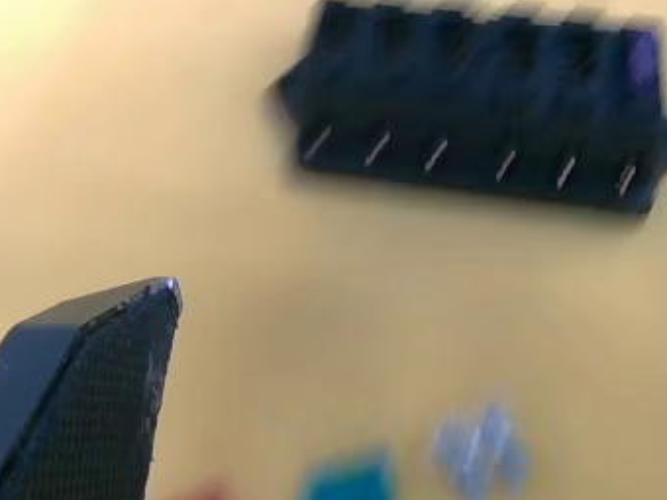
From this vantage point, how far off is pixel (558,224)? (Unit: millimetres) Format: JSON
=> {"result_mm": 194}
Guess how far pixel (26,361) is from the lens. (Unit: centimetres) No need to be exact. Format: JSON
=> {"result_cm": 7}
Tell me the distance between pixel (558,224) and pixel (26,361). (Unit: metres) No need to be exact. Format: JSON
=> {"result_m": 0.15}
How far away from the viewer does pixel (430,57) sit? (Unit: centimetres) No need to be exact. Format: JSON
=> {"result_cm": 19}
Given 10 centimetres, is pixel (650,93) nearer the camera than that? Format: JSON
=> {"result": false}
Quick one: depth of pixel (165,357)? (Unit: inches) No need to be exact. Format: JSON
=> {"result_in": 4}
